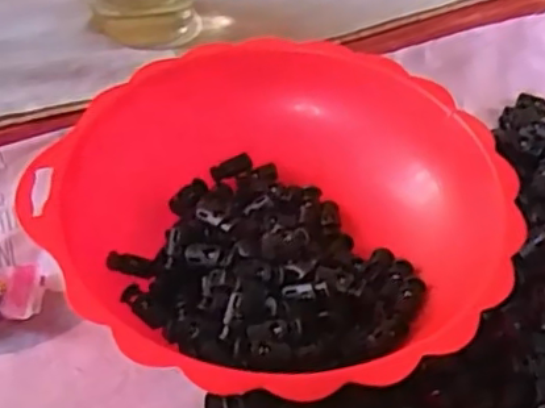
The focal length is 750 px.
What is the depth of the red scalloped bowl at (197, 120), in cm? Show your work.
Opposite edges: (14, 212), (522, 215)
Actual span: about 28.5 cm
Apparent span = sqrt((522 - 14)^2 + (215 - 212)^2) = 508 px
Depth = focal length * actual span / apparent span = 750 * 28.5 / 508 = 42.1 cm
